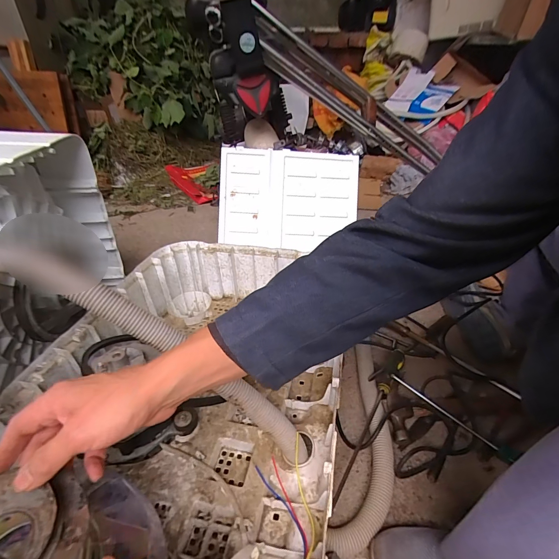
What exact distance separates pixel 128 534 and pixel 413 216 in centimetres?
41.4

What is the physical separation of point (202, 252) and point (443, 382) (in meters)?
0.575

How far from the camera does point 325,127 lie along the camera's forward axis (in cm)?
176.3

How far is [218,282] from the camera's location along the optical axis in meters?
0.768

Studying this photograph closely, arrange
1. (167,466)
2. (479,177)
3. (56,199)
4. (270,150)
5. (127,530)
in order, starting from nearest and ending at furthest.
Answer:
(479,177) → (127,530) → (167,466) → (56,199) → (270,150)

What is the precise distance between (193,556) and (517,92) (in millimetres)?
557

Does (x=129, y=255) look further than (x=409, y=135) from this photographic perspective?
Yes

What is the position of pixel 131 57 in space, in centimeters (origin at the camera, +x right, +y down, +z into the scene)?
(-57.9, -87.0, 128.0)

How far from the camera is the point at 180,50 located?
1375 millimetres

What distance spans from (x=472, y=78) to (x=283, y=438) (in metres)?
1.739

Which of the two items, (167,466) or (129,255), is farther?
(129,255)

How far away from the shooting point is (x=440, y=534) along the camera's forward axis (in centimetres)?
43.0

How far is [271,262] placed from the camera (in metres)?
0.718

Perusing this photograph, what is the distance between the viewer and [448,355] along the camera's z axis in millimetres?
683

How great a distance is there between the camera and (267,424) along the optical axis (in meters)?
0.445

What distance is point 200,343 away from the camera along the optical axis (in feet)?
0.951

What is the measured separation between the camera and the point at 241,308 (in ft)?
1.001

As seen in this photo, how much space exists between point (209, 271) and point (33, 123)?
1.161 meters

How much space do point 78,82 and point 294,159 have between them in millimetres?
1127

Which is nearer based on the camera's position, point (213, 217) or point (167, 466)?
point (167, 466)

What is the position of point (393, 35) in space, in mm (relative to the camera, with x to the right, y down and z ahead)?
(618, -1325, 1774)

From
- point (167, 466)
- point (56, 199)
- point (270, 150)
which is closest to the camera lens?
point (167, 466)

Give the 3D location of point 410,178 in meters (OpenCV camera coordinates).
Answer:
(0.565, -0.434, 1.405)
